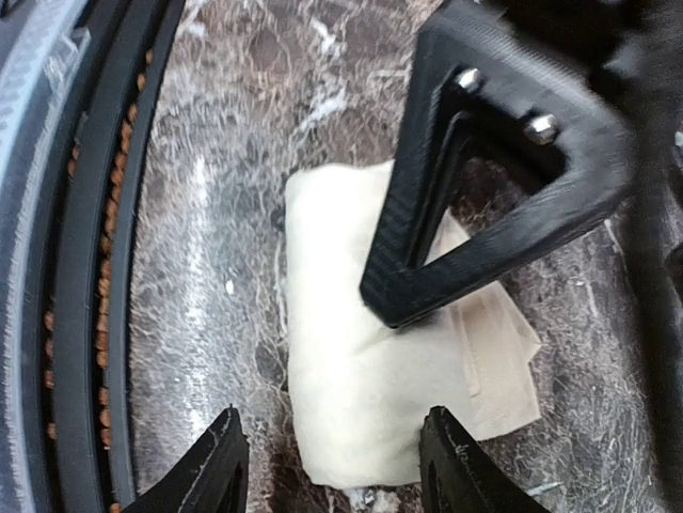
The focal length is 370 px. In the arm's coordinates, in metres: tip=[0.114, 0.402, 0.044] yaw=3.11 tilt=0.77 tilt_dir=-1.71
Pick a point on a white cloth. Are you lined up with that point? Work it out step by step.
White cloth: at (366, 379)
Going straight down, the gripper lands at: (332, 442)
Offset right in the image ≈ 0.008 m
Offset up in the image ≈ 0.018 m
Image right, in the arm's axes = (cos(yaw), sin(yaw)) = (cos(3.11), sin(3.11)) = (-1.000, 0.032)
Image up, in the arm's axes = (-sin(yaw), cos(yaw)) = (-0.032, -1.000)
Move = offset right × image right + offset up × image up = 0.008 × (-1.000, 0.032) + 0.018 × (-0.032, -1.000) = (-0.009, -0.018) m
Target = tip + move = (0.114, 0.402) + (-0.009, -0.018) = (0.105, 0.384) m
Length of the move = √((-0.009)² + (-0.018)²) = 0.02012 m
Lined up (within 0.02 m)? 0.02012 ≥ 0.02, so no
